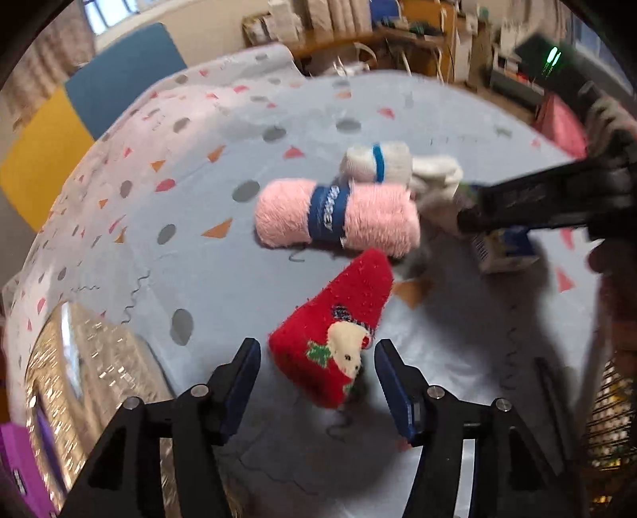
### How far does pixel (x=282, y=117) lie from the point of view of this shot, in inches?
11.3 inches

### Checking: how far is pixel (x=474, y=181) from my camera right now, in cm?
19.5 centimeters

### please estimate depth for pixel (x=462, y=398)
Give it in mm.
122 millimeters

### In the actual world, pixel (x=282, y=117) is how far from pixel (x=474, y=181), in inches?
10.2 inches

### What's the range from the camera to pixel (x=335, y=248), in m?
0.187 meters

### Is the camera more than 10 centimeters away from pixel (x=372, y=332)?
yep

